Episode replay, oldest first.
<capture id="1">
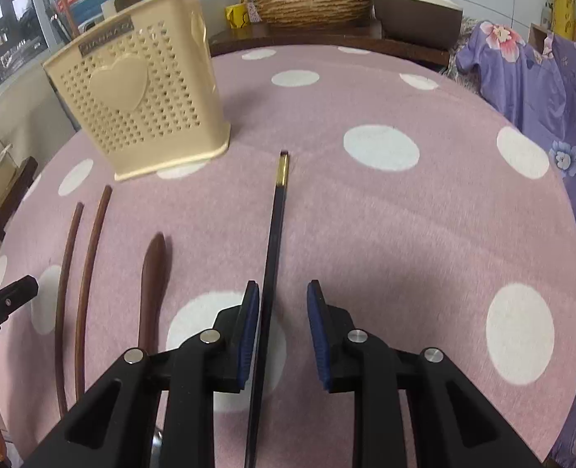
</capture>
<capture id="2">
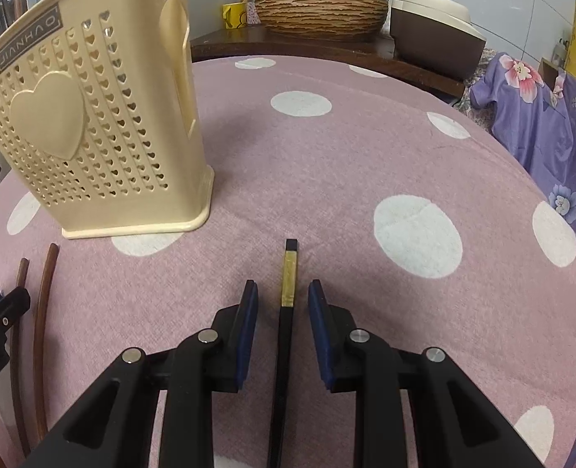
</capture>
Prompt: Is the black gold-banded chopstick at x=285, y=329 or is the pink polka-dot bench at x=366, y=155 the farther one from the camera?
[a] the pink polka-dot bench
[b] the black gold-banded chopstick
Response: [a] the pink polka-dot bench

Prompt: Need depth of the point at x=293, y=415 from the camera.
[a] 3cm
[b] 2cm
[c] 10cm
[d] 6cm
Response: [c] 10cm

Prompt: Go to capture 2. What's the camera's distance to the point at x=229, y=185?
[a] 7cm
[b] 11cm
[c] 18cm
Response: [c] 18cm

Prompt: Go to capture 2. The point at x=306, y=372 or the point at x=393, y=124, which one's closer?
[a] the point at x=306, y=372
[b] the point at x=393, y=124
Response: [a] the point at x=306, y=372

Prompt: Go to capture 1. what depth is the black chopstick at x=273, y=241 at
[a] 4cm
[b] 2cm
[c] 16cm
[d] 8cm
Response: [c] 16cm

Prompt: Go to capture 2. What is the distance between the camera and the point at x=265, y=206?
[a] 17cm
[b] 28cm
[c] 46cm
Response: [a] 17cm

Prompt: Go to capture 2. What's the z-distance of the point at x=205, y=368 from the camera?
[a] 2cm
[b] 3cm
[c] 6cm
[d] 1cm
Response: [c] 6cm

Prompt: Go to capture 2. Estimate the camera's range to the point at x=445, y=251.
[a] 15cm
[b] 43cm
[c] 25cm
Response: [a] 15cm

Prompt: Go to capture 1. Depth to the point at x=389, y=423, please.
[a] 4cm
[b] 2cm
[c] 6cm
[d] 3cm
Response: [a] 4cm

